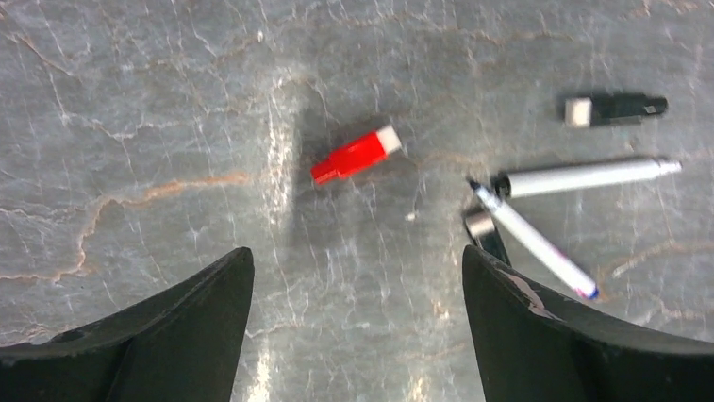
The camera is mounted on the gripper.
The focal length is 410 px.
[request] When the red cap @ (368, 151) is spotted after the white pen @ (523, 231) during a straight side-to-side glance across the photo, toward which side, left or right, is the glance moving?
[reply] left
[request] To pan the camera from the white pen @ (523, 231) toward the red cap @ (368, 151), which way should it turn, right or left?
[reply] left
[request] Turn the image upside down: which of the white pen @ (523, 231) or the red cap @ (368, 151) would now appear lower?
[reply] the red cap
